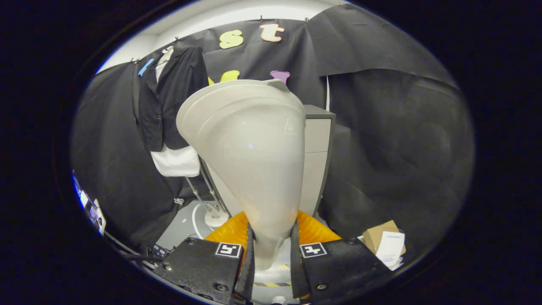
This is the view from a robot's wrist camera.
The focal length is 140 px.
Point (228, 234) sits 8 centimetres from the camera.
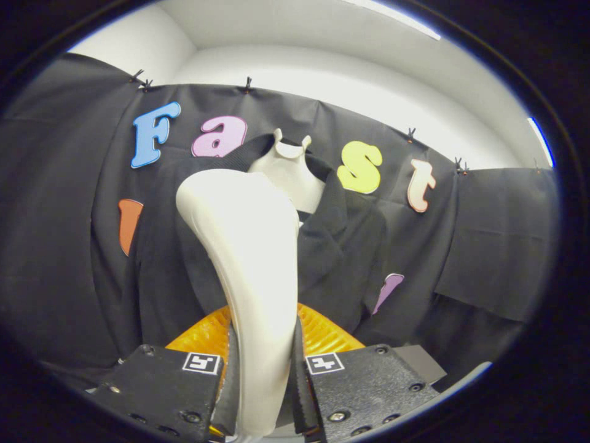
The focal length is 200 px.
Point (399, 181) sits 68 centimetres from the camera.
